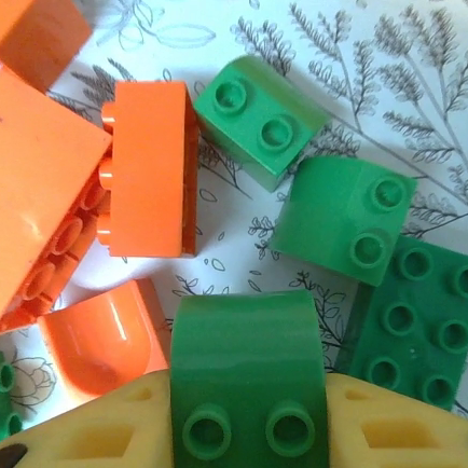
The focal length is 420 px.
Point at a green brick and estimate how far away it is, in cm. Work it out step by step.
Pixel: (344, 210)
Opposite edges: (323, 267), (363, 160)
Size in pixels = √((363 − 323)² + (267 − 160)²) = 114 px
True size ≈ 3.1 cm
Depth = focal length × true size ÷ size in pixels = 420 × 3.1 ÷ 114 = 11.4 cm
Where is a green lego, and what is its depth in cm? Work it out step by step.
Pixel: (248, 396)
Opposite edges: (170, 399), (324, 391)
Size in pixels = √((324 − 170)² + (399 − 391)²) = 154 px
True size ≈ 2.9 cm
Depth = focal length × true size ÷ size in pixels = 420 × 2.9 ÷ 154 = 7.9 cm
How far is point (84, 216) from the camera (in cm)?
13.3
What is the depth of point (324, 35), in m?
0.15
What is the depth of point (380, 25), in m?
0.15
